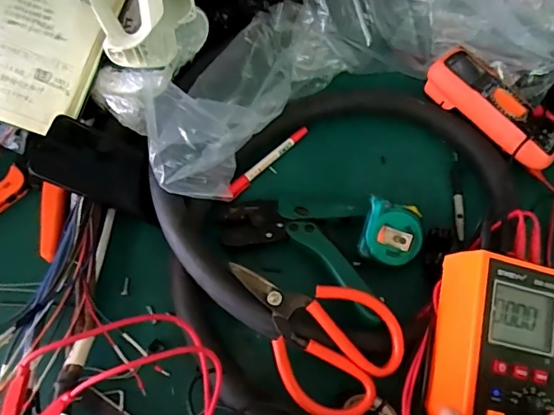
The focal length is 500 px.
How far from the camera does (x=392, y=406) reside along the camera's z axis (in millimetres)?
460

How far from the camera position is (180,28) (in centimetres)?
56.0

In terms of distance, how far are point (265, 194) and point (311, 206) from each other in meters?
0.06

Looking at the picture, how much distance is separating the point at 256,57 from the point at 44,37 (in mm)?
249

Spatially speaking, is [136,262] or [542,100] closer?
[136,262]

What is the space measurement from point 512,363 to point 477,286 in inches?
2.74

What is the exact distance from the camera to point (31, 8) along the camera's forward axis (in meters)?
0.57

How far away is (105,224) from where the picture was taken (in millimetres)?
562

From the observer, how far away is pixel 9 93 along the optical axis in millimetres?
549

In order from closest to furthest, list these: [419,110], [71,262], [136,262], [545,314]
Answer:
[545,314] < [71,262] < [136,262] < [419,110]

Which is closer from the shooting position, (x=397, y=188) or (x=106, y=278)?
(x=106, y=278)

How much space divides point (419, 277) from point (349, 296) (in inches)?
4.38

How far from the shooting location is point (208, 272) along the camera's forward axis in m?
0.49

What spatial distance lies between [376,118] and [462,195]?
14.1cm

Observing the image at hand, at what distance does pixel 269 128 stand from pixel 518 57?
307 millimetres

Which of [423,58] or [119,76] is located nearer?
[119,76]

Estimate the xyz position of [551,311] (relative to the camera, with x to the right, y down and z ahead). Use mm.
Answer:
(243, 93, 444)

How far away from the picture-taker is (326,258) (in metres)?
0.52

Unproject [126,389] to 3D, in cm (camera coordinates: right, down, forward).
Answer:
(-15.0, 18.1, 49.7)

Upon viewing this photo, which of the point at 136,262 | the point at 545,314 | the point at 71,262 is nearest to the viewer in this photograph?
the point at 545,314

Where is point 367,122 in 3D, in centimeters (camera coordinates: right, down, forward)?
(11.3, -10.6, 62.4)

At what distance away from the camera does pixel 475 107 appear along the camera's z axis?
1.877 feet

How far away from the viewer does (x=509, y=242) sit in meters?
0.48
